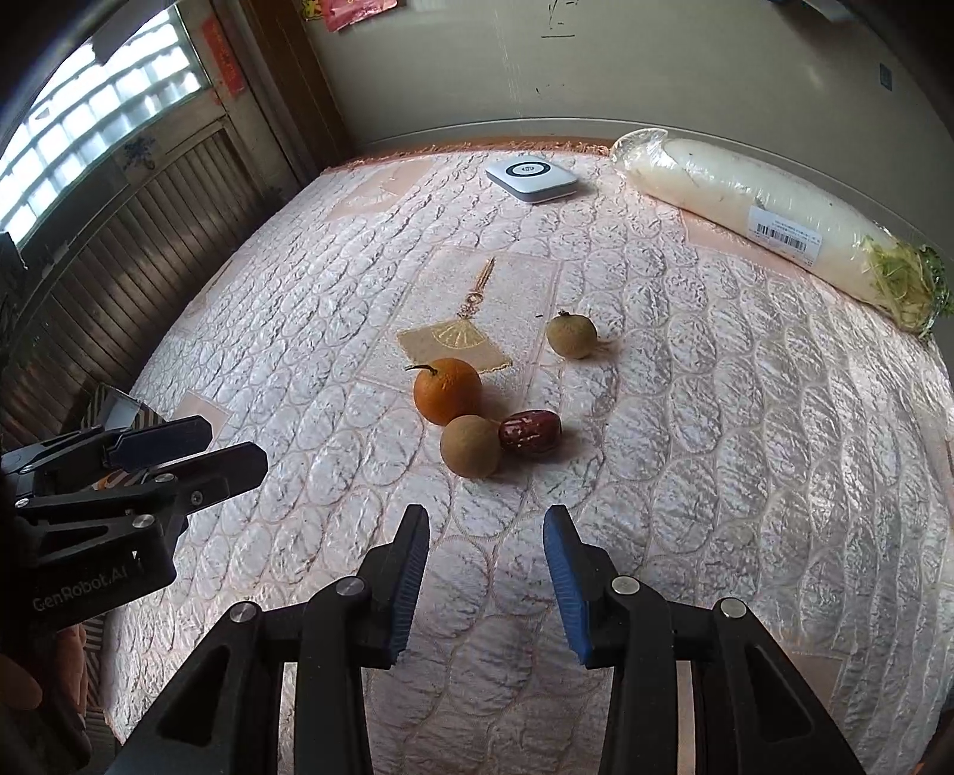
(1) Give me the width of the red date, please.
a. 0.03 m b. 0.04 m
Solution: a
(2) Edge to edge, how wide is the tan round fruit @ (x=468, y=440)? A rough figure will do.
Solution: 0.03 m
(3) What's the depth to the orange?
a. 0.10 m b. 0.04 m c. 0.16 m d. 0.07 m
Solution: c
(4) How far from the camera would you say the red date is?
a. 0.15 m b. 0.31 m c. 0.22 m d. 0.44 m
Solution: a
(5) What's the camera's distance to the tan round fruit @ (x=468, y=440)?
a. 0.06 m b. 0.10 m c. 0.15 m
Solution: c
